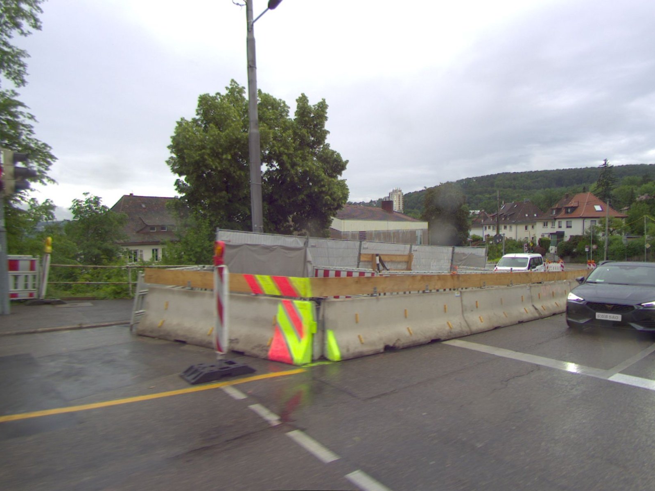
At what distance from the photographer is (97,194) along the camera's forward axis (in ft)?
110

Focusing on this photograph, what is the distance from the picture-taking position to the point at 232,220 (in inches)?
581

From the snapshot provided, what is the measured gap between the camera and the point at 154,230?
1966 inches

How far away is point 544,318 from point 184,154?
1127 centimetres

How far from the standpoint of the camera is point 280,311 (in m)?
5.71

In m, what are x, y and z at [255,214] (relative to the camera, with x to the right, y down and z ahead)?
(-2.31, -0.94, 12.79)

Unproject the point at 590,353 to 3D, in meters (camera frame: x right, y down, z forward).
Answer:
(5.39, 2.13, 8.46)

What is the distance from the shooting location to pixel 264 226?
15.0 meters

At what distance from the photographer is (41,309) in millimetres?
8986

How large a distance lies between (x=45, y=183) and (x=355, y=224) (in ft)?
70.4

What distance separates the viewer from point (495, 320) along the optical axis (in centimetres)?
894

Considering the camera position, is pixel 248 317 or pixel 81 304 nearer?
pixel 248 317

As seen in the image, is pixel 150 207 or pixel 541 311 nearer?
pixel 541 311

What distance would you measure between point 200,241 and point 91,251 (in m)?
24.1

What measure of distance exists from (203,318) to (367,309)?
2.64m

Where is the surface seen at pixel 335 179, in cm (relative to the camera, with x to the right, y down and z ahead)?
(32, -274, 1730)

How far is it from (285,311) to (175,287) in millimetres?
2377

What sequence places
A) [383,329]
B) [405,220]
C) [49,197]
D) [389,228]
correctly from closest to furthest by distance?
1. [383,329]
2. [49,197]
3. [389,228]
4. [405,220]

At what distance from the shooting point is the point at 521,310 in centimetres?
1001

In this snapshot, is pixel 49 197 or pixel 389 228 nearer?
pixel 49 197

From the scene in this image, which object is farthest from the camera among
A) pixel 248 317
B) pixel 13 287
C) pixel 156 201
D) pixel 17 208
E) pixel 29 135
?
pixel 156 201

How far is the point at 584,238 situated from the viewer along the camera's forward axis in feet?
228

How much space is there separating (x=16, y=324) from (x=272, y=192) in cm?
941
